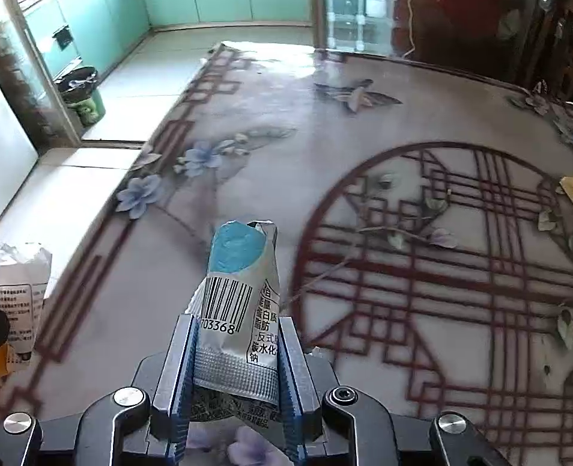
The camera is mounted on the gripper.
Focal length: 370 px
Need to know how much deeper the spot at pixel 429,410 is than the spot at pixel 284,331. It's 5.9 inches deeper.
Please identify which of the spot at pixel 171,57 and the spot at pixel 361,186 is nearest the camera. It's the spot at pixel 361,186.
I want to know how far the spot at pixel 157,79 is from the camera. 79.1 inches.
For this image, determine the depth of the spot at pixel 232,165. Around 16.9 inches.
